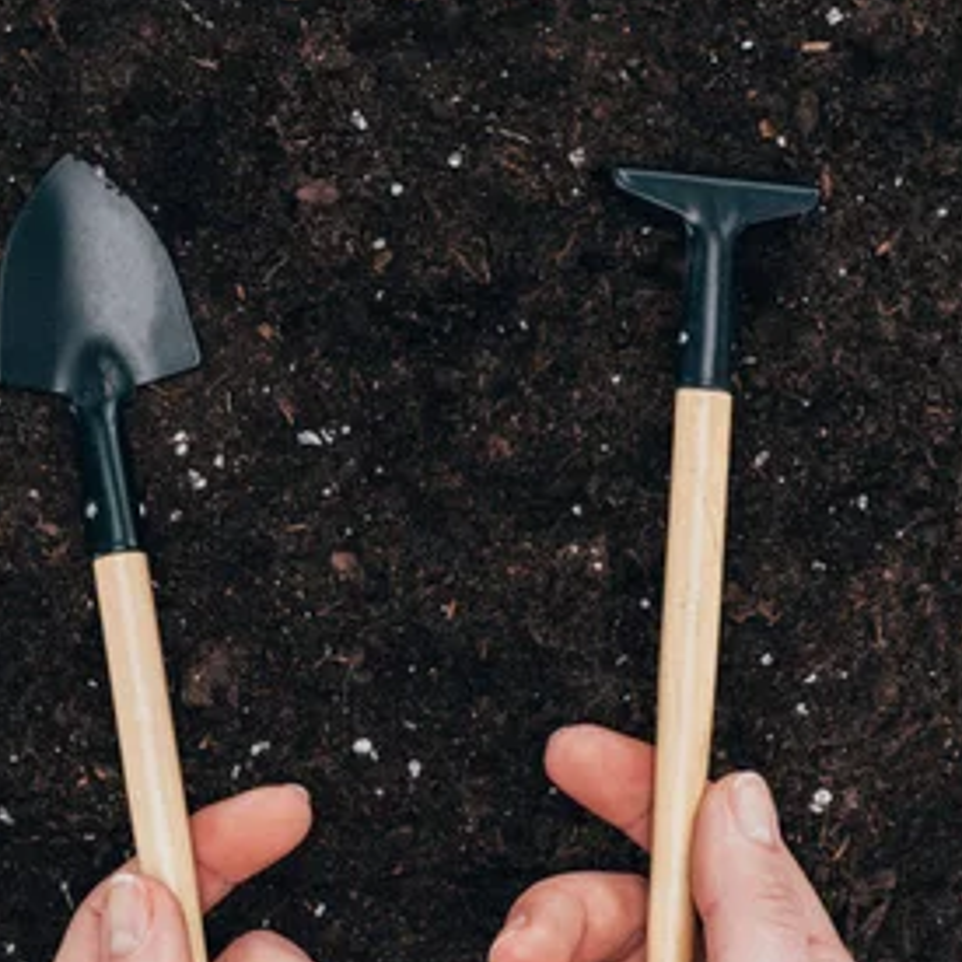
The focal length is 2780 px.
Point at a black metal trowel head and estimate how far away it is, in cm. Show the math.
Location: (92, 323)
Edge pixels: (71, 155), (117, 550)
Apparent size = √((117 - 71)² + (550 - 155)²) = 398 px
Physical size ≈ 8.5 cm
Distance from the camera = focal length · physical size / apparent size = 2780 · 8.5 / 398 = 59.4 cm
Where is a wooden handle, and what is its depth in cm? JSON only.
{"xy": [680, 732], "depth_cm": 56.6}
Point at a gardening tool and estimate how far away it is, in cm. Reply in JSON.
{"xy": [92, 358], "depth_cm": 59.3}
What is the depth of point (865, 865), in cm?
63.0
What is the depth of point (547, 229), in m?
0.622
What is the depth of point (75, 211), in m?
0.599
